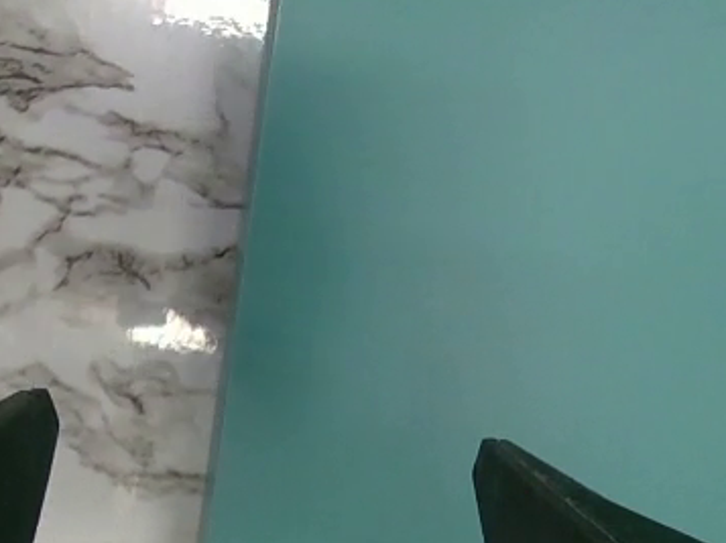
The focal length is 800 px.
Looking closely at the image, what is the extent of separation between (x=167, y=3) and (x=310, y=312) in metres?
0.090

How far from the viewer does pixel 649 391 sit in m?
0.248

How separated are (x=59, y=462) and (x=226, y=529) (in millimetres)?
56

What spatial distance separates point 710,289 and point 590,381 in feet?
0.141

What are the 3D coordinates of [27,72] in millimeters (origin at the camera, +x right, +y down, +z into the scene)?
(-88, -52, 207)

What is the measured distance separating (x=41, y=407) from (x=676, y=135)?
181 millimetres

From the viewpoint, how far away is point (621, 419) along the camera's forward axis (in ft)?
0.815

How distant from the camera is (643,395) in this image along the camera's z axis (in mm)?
248

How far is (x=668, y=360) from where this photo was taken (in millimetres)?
246

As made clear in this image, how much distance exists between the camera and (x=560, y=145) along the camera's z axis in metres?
0.228

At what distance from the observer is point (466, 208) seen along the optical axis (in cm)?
22.9

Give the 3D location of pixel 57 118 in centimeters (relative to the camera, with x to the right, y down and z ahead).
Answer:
(-8.1, -4.1, 21.0)

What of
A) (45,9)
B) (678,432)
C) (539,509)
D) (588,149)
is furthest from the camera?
(678,432)

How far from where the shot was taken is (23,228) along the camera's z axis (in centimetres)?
21.5

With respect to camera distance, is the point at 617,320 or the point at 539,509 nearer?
the point at 539,509

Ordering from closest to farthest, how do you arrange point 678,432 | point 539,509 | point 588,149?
point 539,509 → point 588,149 → point 678,432

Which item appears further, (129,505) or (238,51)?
(129,505)

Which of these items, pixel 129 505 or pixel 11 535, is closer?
pixel 11 535

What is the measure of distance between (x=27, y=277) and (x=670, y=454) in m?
0.201

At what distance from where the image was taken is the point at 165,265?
22.2 centimetres

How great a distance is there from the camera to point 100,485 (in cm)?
23.3

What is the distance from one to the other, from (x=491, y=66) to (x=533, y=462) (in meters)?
0.126

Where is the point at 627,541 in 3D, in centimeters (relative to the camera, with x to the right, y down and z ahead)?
(3.1, 3.2, 9.3)
